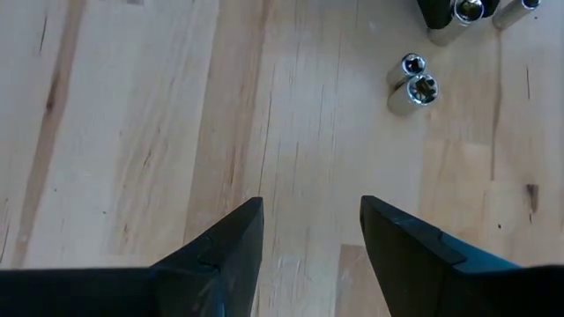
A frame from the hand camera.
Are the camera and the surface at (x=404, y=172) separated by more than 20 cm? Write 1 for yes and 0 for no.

0

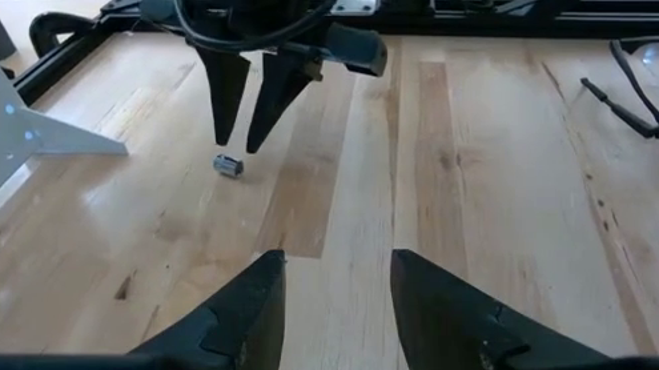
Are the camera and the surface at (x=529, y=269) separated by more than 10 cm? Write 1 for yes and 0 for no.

1

